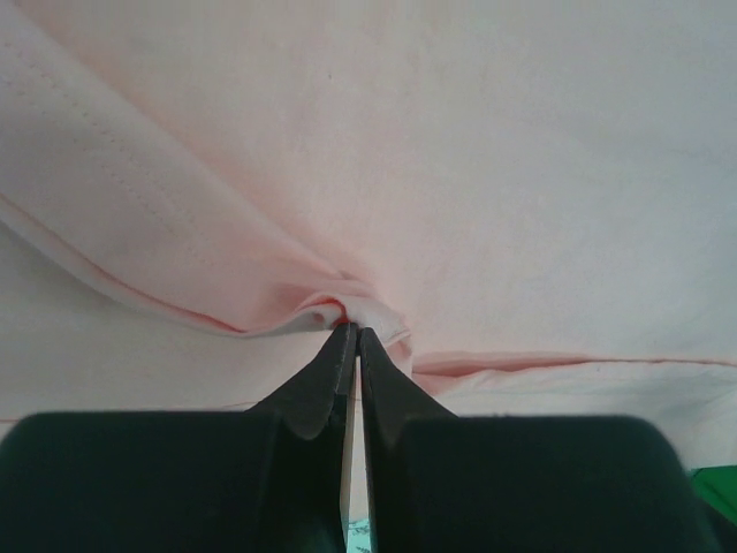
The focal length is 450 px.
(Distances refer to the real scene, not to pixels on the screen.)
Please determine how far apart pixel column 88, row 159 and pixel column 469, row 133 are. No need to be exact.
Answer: 125 millimetres.
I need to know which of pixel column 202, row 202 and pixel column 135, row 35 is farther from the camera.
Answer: Pixel column 202, row 202.
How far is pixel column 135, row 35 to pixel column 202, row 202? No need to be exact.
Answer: 49 millimetres.
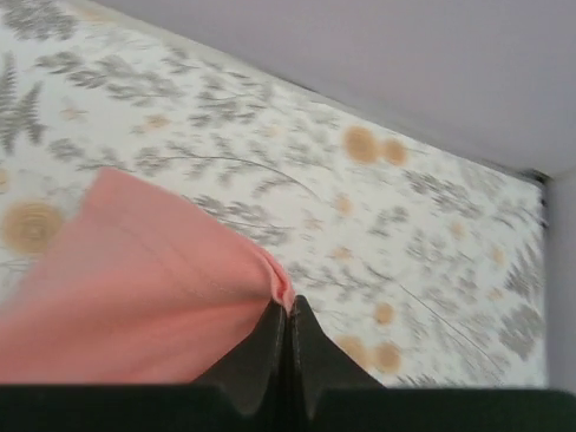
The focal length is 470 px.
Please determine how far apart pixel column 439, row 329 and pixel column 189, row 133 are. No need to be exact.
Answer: 292 millimetres.
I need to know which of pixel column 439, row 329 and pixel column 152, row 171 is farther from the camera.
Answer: Pixel column 439, row 329.
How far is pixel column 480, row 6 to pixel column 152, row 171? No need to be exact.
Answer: 278 millimetres.
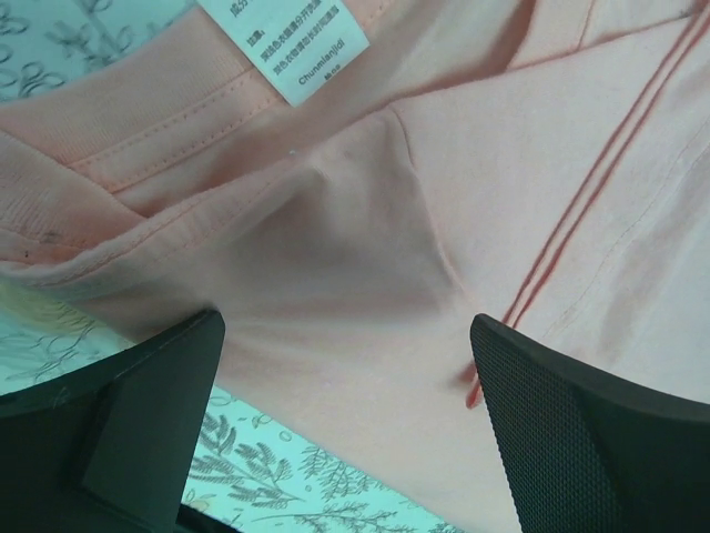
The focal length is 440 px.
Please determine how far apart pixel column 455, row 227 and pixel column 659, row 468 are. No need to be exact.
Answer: 104 millimetres.
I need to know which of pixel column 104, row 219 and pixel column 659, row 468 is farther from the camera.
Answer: Pixel column 104, row 219.
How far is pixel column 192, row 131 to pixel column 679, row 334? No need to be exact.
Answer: 260 millimetres.
